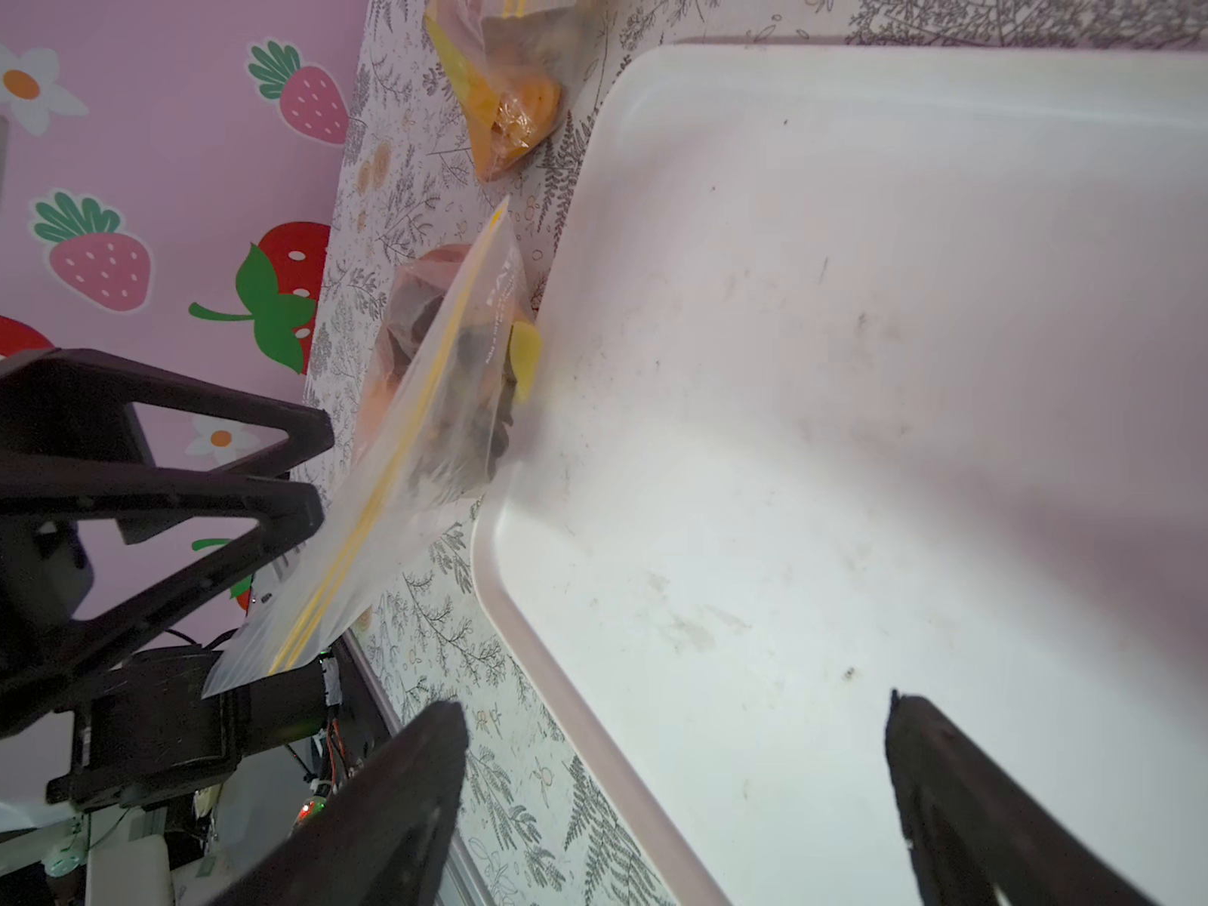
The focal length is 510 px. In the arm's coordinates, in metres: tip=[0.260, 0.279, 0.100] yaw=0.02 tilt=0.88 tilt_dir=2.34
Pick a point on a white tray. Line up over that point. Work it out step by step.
White tray: at (963, 426)
Spot straight below the gripper: (849, 646)
Gap right in the image ≈ 0.036 m
Gap up in the image ≈ 0.062 m
Image right, in the arm's axes = (cos(yaw), sin(yaw)) = (cos(0.02), sin(0.02)) = (1.000, 0.020)
Image up, in the arm's axes = (-sin(yaw), cos(yaw)) = (-0.020, 1.000)
Move = gap right * image right + gap up * image up = 0.036 * (1.000, 0.020) + 0.062 * (-0.020, 1.000) = (0.035, 0.063) m
Goal = tip + move = (0.260, 0.279) + (0.035, 0.063) = (0.295, 0.342) m
Length of the move = sqrt(0.035^2 + 0.063^2) = 0.072 m
Already lined up (within 0.02 m)? 0.072 >= 0.02, so no
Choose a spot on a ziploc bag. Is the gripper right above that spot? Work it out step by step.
Ziploc bag: at (510, 45)
Spot straight below the gripper: (849, 646)
Gap right in the image ≈ -0.137 m
Gap up in the image ≈ 0.248 m
Image right, in the arm's axes = (cos(yaw), sin(yaw)) = (cos(0.02), sin(0.02)) = (1.000, 0.020)
Image up, in the arm's axes = (-sin(yaw), cos(yaw)) = (-0.020, 1.000)
Move = gap right * image right + gap up * image up = -0.137 * (1.000, 0.020) + 0.248 * (-0.020, 1.000) = (-0.142, 0.245) m
Goal = tip + move = (0.260, 0.279) + (-0.142, 0.245) = (0.118, 0.524) m
Length of the move = sqrt((-0.142)^2 + 0.245^2) = 0.283 m
Lined up (within 0.02 m)? 0.283 >= 0.02, so no
